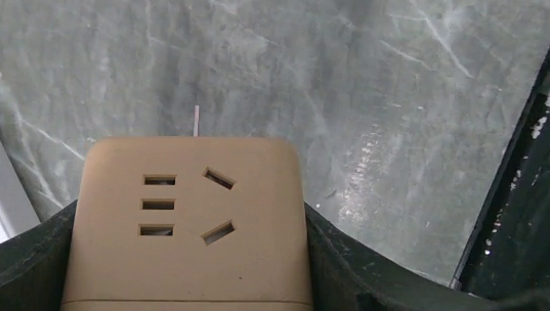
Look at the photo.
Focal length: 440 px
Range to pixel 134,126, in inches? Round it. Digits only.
9
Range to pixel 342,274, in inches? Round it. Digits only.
3
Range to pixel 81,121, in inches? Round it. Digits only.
9
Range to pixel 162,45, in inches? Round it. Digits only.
8
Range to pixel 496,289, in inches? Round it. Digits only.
10
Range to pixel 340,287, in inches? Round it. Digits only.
3
